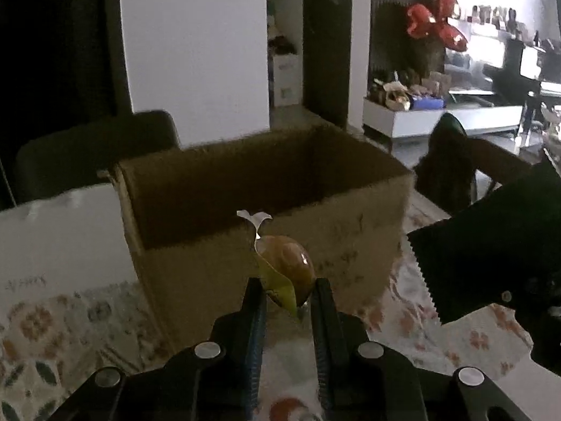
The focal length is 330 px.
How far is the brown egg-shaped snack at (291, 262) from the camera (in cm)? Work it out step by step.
Physical size ~ 1.2 cm
Edge pixels: (278, 272), (306, 252)
Size in pixels = sqrt((306 - 278)**2 + (272 - 252)**2) = 34 px
Distance from the camera = focal length * physical size / size in pixels = 330 * 1.2 / 34 = 11.6 cm
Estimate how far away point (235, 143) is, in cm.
32.8
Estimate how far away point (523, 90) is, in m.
2.75
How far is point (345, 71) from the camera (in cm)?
269.8
